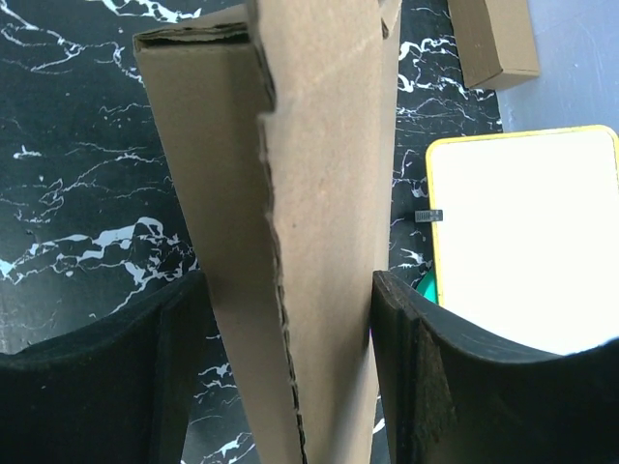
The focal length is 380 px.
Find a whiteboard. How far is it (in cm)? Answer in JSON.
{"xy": [525, 237], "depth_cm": 41.8}
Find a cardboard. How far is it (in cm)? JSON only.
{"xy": [493, 29], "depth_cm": 47.7}
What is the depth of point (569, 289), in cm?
41.2
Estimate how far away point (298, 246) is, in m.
0.091
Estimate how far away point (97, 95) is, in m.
0.297
